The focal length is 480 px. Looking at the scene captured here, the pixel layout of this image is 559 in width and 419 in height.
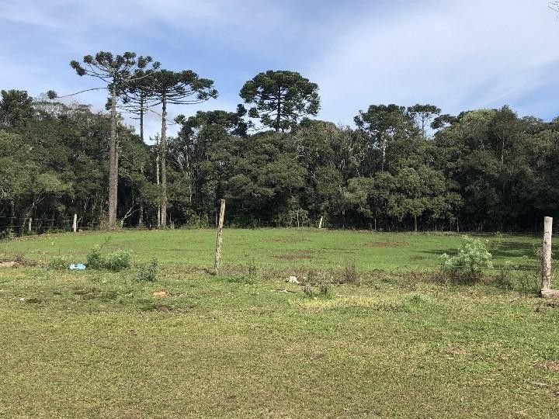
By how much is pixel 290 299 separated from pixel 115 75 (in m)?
39.4

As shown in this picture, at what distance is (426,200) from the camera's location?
1601 inches

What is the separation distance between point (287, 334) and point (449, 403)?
3.01m

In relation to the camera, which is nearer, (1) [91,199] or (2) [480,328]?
(2) [480,328]

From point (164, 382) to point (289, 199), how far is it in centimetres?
4059

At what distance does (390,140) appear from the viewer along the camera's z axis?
4472cm

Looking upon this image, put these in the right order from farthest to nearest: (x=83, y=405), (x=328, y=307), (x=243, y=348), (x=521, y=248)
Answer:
(x=521, y=248) > (x=328, y=307) > (x=243, y=348) > (x=83, y=405)

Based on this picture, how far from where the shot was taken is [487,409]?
454 cm

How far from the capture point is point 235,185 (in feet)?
143

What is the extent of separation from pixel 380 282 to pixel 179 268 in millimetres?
6496

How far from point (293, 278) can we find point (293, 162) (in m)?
32.8

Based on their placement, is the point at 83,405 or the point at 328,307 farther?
the point at 328,307

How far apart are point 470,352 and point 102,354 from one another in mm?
4813

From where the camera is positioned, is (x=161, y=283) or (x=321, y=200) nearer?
(x=161, y=283)

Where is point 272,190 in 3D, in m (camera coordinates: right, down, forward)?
(-0.67, -1.73, 43.25)

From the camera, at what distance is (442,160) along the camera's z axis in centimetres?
4306

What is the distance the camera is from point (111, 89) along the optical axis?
4378cm

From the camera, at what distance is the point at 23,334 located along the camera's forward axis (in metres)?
7.02

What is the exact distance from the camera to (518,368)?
5.70 meters

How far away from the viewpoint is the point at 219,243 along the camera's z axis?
14.5 meters

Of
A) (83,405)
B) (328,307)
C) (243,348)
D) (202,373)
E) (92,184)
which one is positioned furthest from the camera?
(92,184)

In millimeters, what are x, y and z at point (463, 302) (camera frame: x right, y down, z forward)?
(3836, 1946, 9898)

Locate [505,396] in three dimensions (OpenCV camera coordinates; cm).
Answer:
(231, 190, 485)
